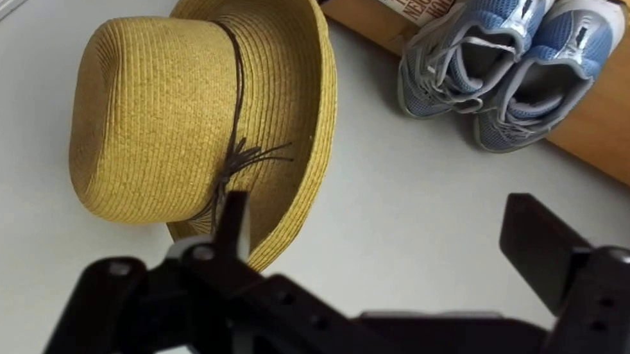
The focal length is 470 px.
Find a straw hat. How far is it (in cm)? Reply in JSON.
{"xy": [205, 106], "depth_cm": 31.7}
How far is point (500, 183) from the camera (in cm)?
68.1
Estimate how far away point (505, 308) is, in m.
0.616
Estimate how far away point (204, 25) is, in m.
0.359
